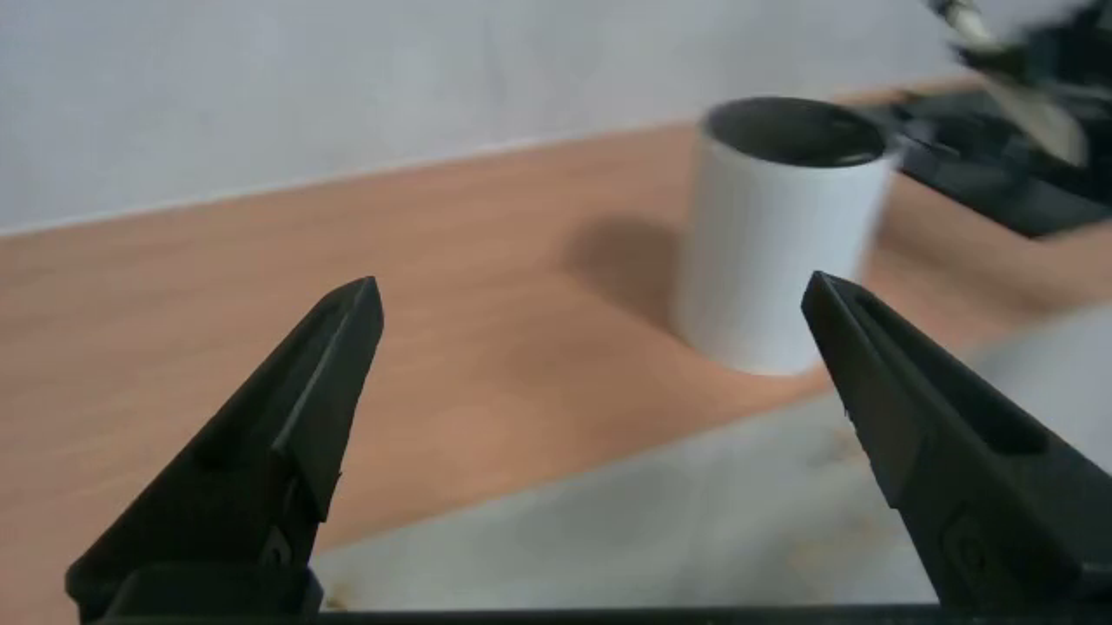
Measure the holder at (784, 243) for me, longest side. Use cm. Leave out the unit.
23.3
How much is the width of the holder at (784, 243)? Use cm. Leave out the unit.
13.6
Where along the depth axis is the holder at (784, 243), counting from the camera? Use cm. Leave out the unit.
41.7
